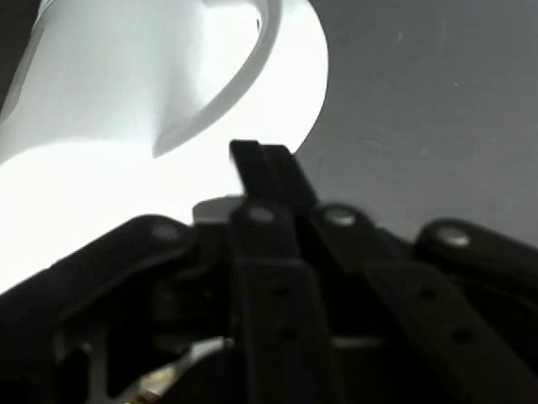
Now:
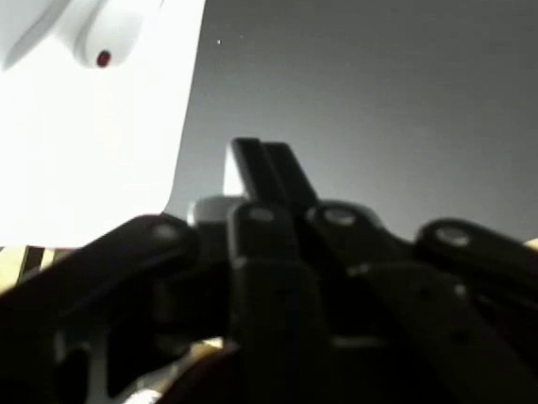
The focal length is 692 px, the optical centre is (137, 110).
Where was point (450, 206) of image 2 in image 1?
hidden
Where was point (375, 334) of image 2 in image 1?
on the gripper
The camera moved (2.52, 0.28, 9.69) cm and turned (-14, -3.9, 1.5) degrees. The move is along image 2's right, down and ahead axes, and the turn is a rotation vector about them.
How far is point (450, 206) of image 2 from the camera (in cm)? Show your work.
In image 1: hidden, so can't triangulate
Estimated depth ~ 56.8 cm
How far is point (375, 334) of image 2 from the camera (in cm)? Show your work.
In image 1: it moves with the camera, so can't triangulate
Estimated depth ~ 10.0 cm
